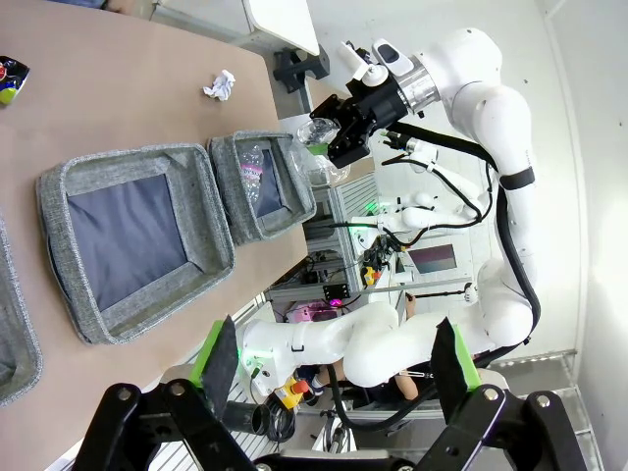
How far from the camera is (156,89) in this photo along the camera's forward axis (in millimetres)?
547

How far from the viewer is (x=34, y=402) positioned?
0.289m

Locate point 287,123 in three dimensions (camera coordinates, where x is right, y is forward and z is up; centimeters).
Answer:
(-14.4, 160.0, 54.6)

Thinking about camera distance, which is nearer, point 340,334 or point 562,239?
point 340,334

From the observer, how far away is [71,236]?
31.4 centimetres

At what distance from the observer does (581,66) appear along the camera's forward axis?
1.779 metres

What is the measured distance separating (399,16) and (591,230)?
2209 mm

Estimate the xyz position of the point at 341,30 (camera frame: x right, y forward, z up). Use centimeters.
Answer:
(18.7, 245.9, 163.7)

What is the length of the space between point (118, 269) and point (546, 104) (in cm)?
281.8

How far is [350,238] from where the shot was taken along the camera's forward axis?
1814 mm

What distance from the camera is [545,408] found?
0.079m

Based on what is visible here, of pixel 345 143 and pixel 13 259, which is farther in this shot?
pixel 345 143

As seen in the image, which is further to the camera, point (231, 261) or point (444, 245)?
point (444, 245)

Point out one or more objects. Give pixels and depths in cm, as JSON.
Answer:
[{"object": "wrapper", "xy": [220, 83], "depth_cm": 68.9}]

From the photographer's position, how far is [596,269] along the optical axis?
7.140 ft

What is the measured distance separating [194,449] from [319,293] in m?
2.001

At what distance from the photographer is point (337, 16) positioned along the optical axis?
242.6 cm

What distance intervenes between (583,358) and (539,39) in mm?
2677
